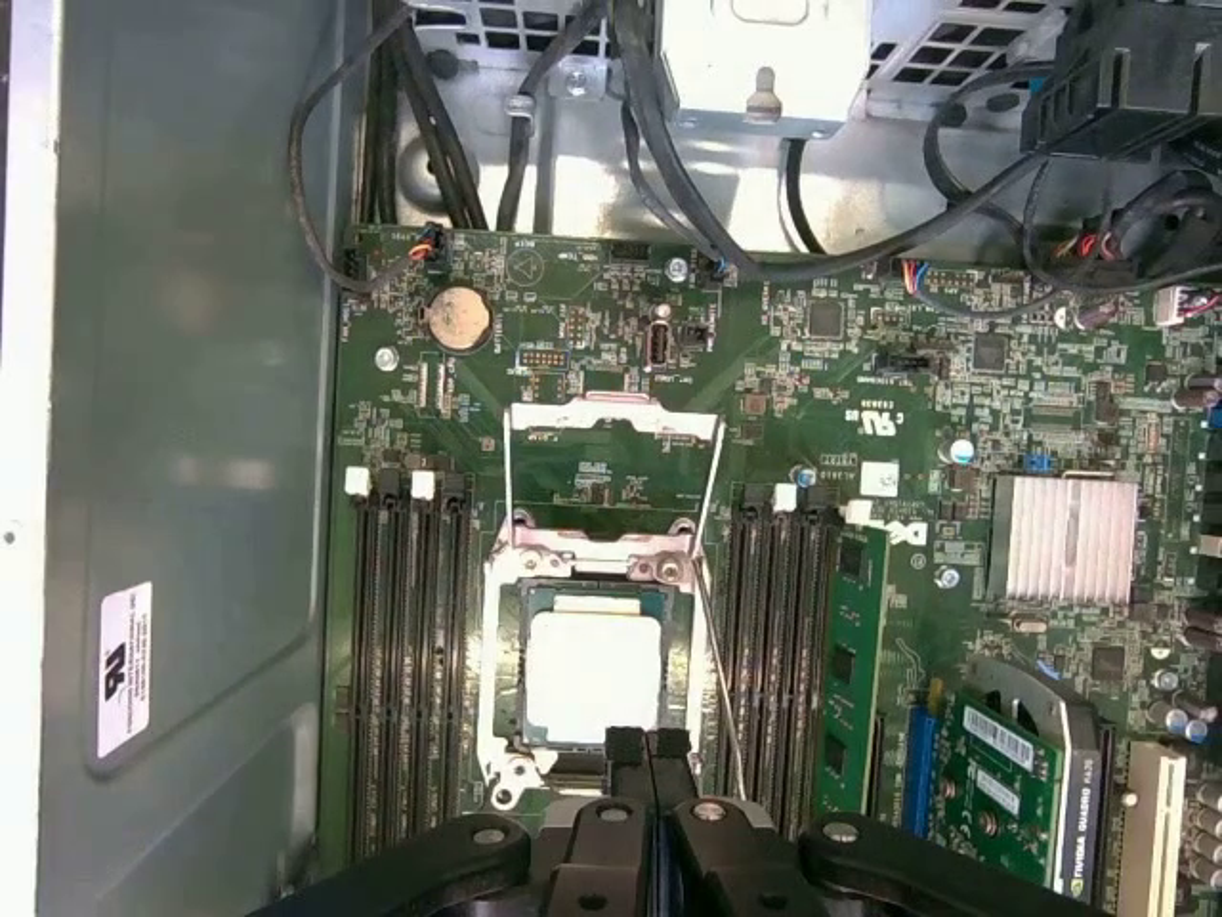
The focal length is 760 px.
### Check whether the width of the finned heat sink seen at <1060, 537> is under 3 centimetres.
No.

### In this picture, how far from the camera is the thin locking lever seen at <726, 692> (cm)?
25.7 centimetres.

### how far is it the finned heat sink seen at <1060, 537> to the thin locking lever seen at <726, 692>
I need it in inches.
4.9 inches.

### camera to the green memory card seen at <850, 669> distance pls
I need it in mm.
238 millimetres.

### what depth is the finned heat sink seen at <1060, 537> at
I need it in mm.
254 millimetres.

